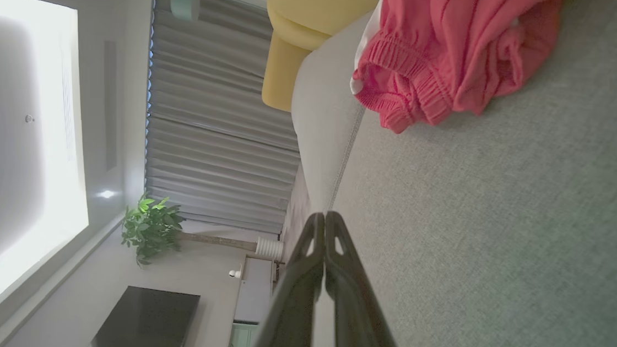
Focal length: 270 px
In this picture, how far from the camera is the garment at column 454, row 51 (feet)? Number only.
0.5
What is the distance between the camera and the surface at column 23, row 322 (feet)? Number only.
7.1
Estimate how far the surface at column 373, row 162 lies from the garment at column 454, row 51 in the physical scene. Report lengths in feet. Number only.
0.6
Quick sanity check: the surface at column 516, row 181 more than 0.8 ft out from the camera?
Nope.
